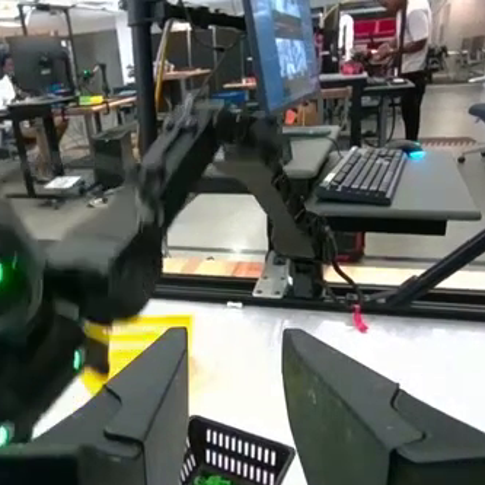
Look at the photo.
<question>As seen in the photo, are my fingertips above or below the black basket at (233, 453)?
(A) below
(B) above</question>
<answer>B</answer>
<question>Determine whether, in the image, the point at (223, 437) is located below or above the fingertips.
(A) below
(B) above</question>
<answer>A</answer>
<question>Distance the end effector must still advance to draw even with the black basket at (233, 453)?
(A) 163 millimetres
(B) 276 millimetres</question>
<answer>B</answer>
